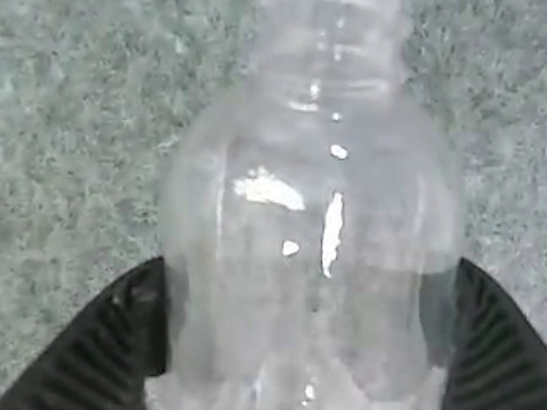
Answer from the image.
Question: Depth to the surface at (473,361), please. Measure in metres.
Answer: 0.110 meters.

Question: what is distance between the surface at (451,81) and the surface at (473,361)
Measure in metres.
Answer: 0.119 meters.

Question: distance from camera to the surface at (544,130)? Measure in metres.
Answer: 0.222 meters.

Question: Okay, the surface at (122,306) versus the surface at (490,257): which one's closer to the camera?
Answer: The surface at (122,306).

